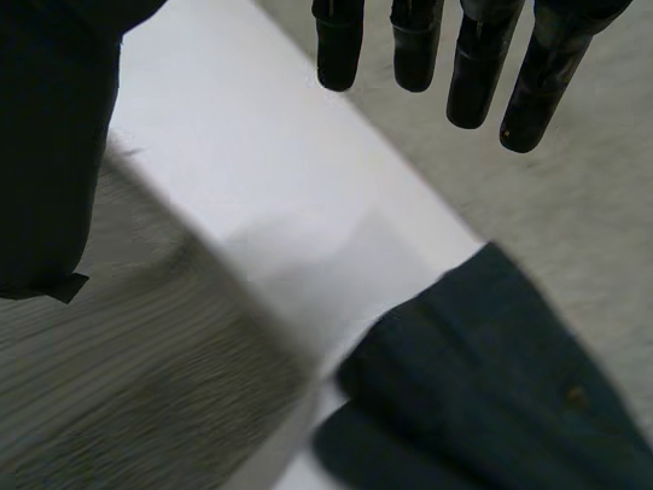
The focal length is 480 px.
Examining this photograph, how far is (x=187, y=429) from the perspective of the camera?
0.652ft

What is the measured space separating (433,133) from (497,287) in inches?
12.24

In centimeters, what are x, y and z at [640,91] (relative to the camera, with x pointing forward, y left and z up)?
(49.7, -32.5, 16.0)

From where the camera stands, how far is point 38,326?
0.18 meters

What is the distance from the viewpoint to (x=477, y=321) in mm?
299

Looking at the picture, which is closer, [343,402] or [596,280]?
[343,402]

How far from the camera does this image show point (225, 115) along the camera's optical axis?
0.39 m

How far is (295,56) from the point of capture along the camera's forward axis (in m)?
0.61

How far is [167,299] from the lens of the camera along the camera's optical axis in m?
0.23

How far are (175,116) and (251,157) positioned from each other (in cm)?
6.4

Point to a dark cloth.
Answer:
(506, 420)

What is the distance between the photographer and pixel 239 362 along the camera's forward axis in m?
0.24

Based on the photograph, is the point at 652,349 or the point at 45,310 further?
the point at 652,349

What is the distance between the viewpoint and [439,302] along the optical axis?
28.9 centimetres

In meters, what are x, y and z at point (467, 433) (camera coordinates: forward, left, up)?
(0.228, -0.068, -0.091)

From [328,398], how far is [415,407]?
5.2 centimetres

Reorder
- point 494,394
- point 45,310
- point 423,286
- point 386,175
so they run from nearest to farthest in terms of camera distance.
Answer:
1. point 45,310
2. point 494,394
3. point 423,286
4. point 386,175

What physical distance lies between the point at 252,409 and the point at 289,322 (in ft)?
0.21
